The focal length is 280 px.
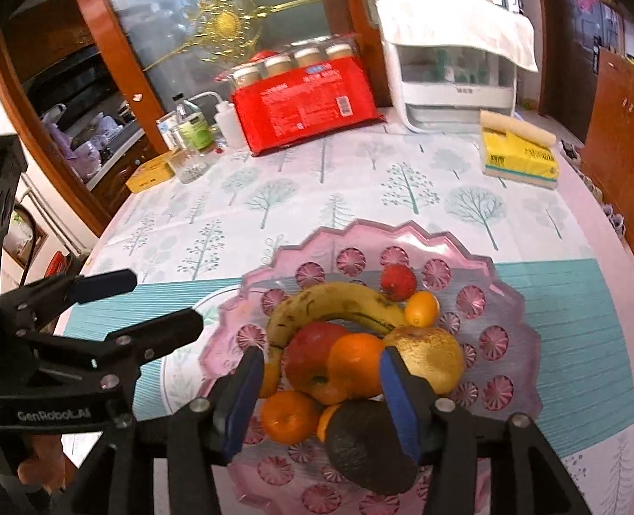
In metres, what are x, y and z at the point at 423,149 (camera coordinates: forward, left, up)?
(0.445, -0.192, 0.201)

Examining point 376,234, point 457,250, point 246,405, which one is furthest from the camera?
point 376,234

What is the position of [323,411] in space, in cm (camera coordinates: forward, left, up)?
(19.1, -0.5, -12.1)

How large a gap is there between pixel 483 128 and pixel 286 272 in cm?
41.0

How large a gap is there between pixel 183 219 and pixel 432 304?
1.547 feet

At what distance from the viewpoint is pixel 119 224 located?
23.47 inches

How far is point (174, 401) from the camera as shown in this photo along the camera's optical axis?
260 mm

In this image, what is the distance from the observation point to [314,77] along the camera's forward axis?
467 mm

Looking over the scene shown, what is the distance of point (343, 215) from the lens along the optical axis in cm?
38.0

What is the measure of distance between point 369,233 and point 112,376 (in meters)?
0.238

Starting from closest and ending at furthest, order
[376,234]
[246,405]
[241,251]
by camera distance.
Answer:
1. [246,405]
2. [376,234]
3. [241,251]

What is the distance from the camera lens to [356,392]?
15.8cm

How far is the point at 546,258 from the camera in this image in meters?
0.253

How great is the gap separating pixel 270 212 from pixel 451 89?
395 mm

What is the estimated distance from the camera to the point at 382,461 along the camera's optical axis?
122mm

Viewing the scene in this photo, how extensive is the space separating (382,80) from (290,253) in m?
0.541

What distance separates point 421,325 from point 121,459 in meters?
0.216

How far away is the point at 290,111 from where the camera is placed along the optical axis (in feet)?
1.637

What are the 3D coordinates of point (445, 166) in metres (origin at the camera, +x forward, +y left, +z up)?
(0.403, -0.212, 0.156)

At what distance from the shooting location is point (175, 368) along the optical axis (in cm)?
28.8

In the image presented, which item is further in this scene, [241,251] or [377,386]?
[241,251]

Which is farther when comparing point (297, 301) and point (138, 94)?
point (138, 94)

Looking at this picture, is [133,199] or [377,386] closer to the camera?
[377,386]
